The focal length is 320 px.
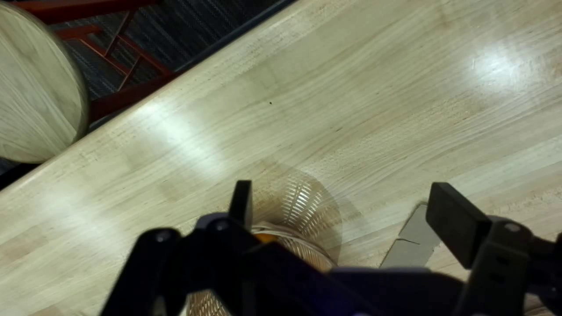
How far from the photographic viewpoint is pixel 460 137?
291mm

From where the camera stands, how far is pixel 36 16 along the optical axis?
627mm

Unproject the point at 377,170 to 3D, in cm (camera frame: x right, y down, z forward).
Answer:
(9.3, 1.1, 31.3)

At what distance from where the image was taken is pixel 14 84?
64.4cm

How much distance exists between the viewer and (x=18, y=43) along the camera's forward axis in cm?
61.3

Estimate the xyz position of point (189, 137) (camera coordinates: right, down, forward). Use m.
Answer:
(-0.089, -0.021, 0.312)

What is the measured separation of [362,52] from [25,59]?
67.4 centimetres

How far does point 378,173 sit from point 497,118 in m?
0.111

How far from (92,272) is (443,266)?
0.418 metres

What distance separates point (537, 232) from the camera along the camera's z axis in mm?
328

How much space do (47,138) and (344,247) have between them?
0.676 meters

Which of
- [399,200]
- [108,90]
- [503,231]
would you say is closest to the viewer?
[503,231]

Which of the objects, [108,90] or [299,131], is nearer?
[299,131]

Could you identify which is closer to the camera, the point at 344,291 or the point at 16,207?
the point at 344,291

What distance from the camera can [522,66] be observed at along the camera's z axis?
0.262m

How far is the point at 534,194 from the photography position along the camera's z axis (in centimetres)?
31.0

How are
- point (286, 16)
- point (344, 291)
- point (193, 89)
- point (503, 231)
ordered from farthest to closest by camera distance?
point (193, 89) > point (286, 16) > point (503, 231) > point (344, 291)

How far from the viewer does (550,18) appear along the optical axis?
24.6 cm

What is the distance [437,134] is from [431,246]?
0.129 metres

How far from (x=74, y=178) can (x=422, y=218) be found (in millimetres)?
366

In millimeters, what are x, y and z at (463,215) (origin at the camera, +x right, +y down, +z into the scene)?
(73, 23, 129)

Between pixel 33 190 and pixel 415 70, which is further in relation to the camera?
pixel 33 190

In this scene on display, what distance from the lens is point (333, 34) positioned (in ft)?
0.860
